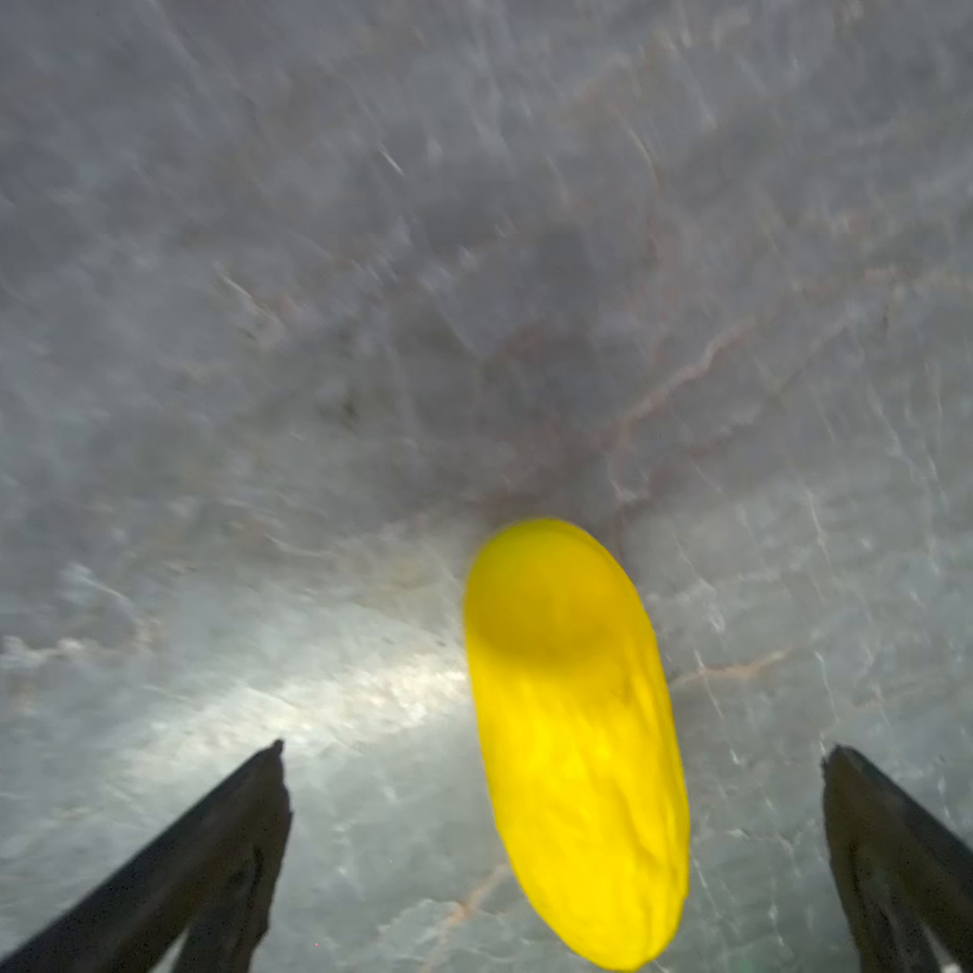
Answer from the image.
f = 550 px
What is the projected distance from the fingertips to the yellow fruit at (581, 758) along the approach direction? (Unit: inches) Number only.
0.9
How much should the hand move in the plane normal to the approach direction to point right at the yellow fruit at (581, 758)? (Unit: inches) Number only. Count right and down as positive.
[0.3, 1.0]
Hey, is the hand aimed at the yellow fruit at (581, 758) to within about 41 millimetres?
Yes.
